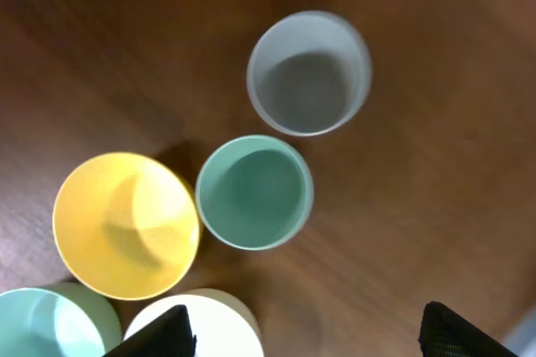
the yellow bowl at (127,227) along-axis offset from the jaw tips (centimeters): 21.0
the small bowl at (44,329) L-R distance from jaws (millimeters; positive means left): +260
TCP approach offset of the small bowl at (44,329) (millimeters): 179
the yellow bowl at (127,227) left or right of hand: left
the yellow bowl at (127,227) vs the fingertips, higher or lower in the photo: higher
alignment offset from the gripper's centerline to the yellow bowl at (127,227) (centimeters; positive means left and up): (+17.1, -9.6)
